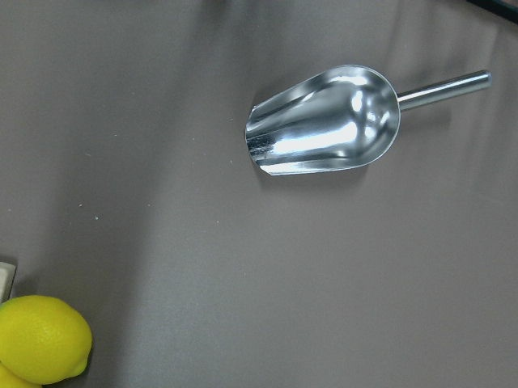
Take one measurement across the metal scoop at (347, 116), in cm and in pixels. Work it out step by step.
Real size ~ 23.7 cm
Edge pixels: (249, 149), (485, 71)
Size in the image = sqrt((485 - 249)**2 + (149 - 71)**2) = 249 px
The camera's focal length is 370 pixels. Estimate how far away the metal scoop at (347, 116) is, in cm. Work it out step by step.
Distance = focal length * real size / size in the image = 370 * 23.7 / 249 = 35.2 cm
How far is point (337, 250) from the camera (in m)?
0.400
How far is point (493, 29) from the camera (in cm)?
41.4
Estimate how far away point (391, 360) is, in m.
0.415
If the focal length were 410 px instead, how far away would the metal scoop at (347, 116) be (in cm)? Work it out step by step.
Distance = focal length * real size / size in the image = 410 * 23.7 / 249 = 39.0 cm
